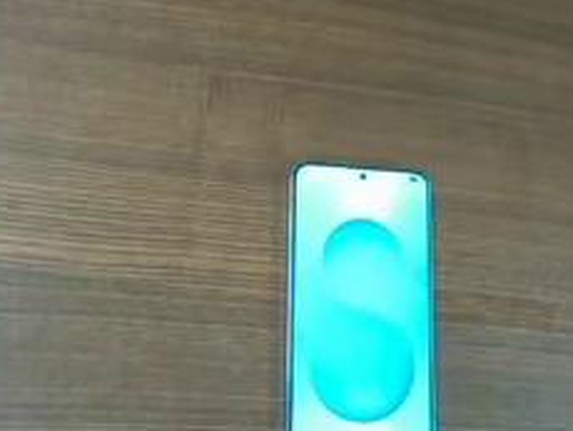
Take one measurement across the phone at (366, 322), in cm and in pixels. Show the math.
Actual span ≈ 6.9 cm
Edge pixels: (290, 322), (432, 322)
Apparent span = 432 - 290 = 142 px
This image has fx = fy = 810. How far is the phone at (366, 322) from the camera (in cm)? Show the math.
Distance = focal length · actual span / apparent span = 810 · 6.9 / 142 = 39.4 cm
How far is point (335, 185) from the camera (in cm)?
38.8
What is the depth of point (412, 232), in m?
0.394
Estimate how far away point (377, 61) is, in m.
0.410
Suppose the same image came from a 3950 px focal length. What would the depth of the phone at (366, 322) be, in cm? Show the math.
Distance = focal length · actual span / apparent span = 3950 · 6.9 / 142 = 191.9 cm
